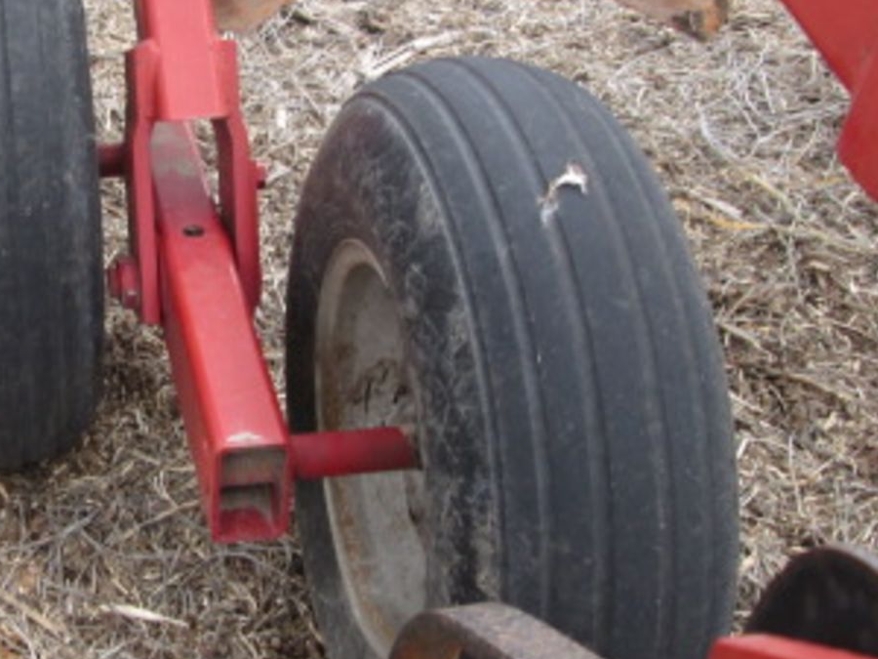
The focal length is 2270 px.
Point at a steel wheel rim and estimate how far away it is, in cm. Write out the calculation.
Position in the image: (371, 400)
Edge pixels: (351, 239), (389, 647)
Span in the image = √((389 − 351)² + (647 − 239)²) = 410 px
Real span ≈ 43.7 cm
Depth = focal length × real span / span in the image = 2270 × 43.7 / 410 = 241.9 cm
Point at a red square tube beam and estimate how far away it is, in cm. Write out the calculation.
Position in the image: (215, 353)
Edge pixels: (166, 125), (256, 537)
Span in the image = √((256 − 166)² + (537 − 125)²) = 422 px
Real span ≈ 40.5 cm
Depth = focal length × real span / span in the image = 2270 × 40.5 / 422 = 217.9 cm
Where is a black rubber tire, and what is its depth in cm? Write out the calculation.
Position in the image: (507, 374)
Edge pixels: (434, 64), (585, 644)
Span in the image = √((585 − 434)² + (644 − 64)²) = 599 px
Real span ≈ 53.5 cm
Depth = focal length × real span / span in the image = 2270 × 53.5 / 599 = 202.7 cm
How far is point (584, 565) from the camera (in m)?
1.970
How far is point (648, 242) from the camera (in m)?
2.047
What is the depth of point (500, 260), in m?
2.017
